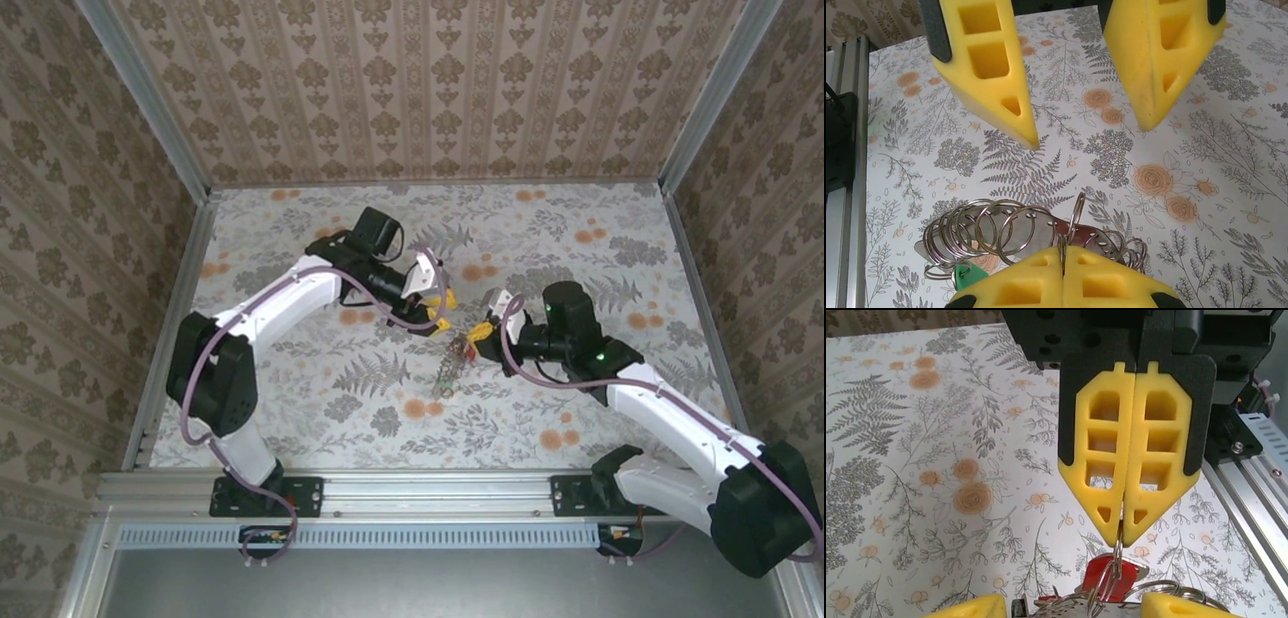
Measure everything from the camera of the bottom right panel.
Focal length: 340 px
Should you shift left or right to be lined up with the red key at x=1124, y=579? right
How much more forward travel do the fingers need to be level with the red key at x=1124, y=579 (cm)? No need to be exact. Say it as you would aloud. four centimetres
